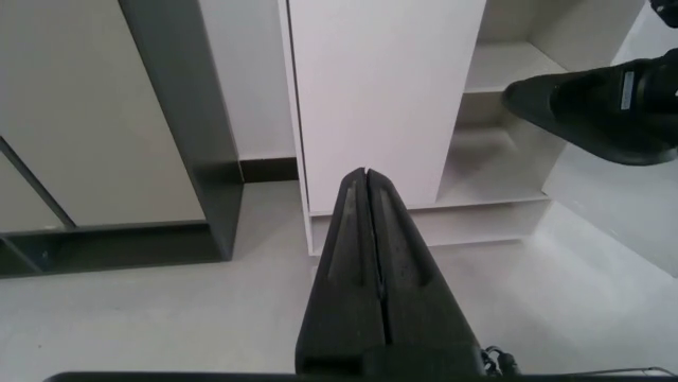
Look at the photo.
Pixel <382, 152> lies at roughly 53.2 cm from the camera.
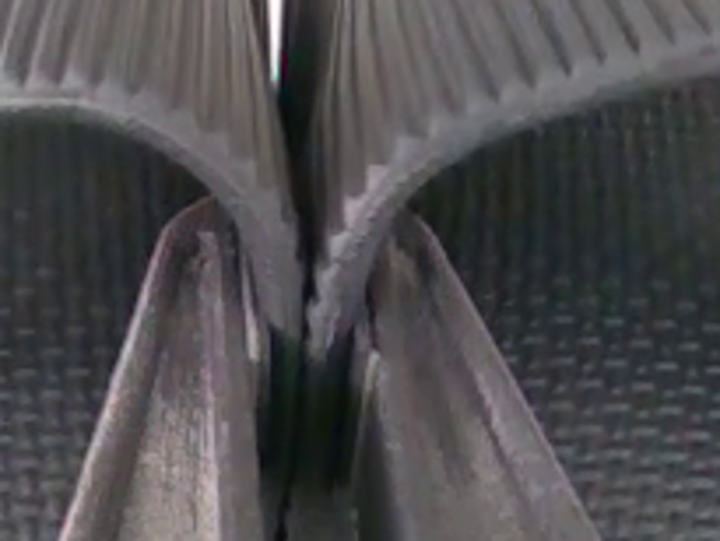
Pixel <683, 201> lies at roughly 15.5 cm from the camera.
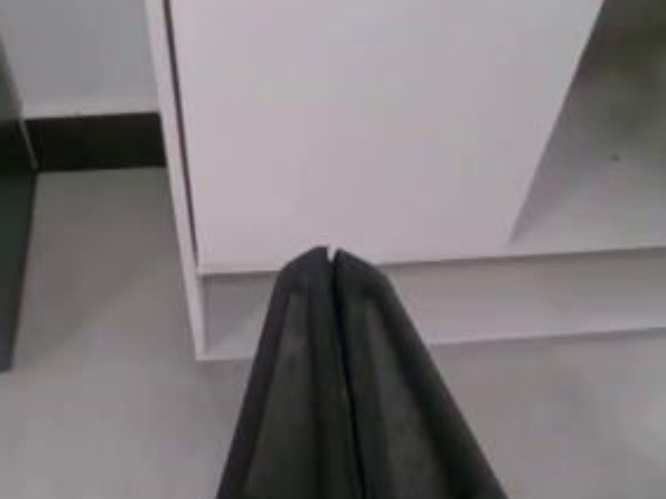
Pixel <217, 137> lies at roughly 46.2 cm from the camera.
